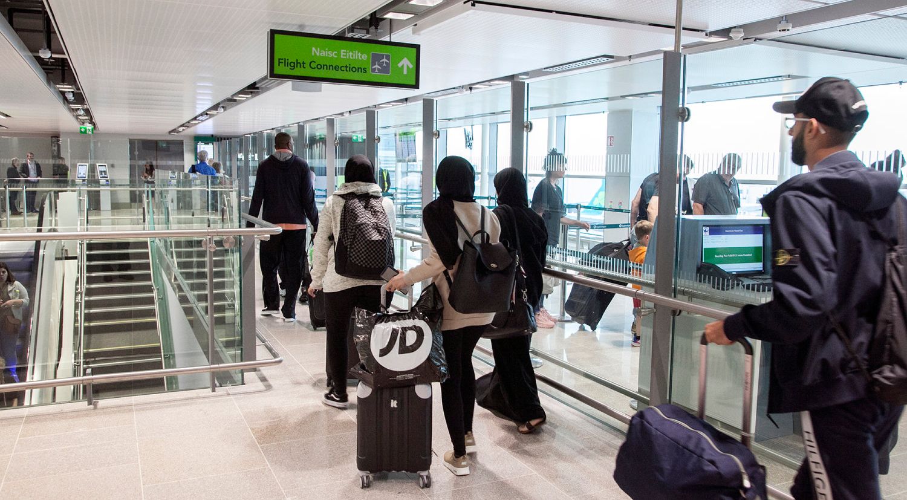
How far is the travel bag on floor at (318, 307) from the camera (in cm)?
491.8
